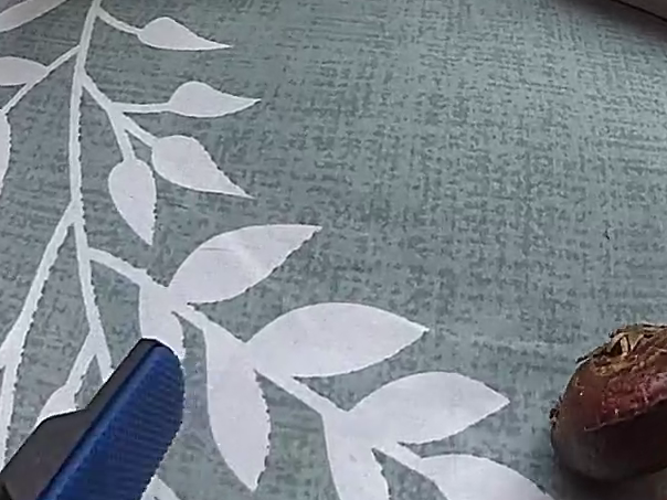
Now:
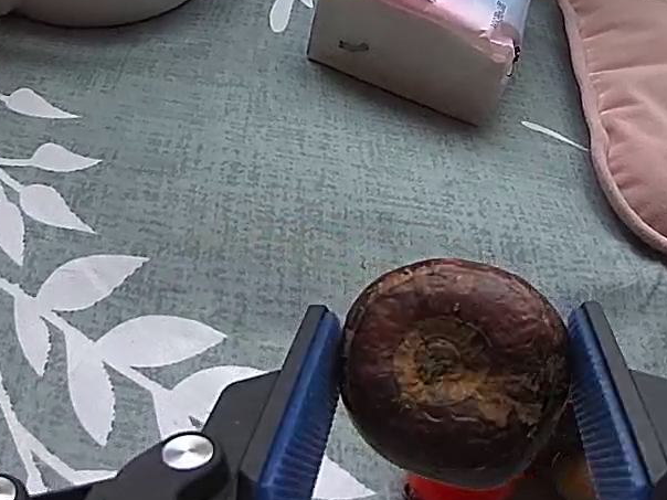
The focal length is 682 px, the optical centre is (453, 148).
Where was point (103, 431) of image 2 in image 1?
[253, 470]
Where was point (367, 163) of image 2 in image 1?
[604, 92]
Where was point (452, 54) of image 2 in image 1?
out of view
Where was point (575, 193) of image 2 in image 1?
out of view
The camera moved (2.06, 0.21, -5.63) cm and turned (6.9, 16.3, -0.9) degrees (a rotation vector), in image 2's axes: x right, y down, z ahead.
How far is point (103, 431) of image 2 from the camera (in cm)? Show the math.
In image 1: (253, 470)
Lens distortion: too large to triangulate
Depth by eye ≈ 15.5 cm
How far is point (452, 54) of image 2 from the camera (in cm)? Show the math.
In image 1: out of view, so can't triangulate
Depth by eye ≈ 29.9 cm
